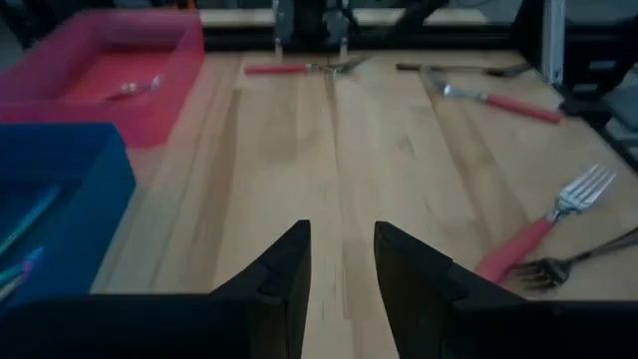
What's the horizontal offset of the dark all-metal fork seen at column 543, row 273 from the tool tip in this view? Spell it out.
eighteen centimetres right
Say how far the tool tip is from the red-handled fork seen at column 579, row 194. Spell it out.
thirty-four centimetres
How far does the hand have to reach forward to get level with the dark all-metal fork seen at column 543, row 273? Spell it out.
fourteen centimetres
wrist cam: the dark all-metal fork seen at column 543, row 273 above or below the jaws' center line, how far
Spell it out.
eleven centimetres down
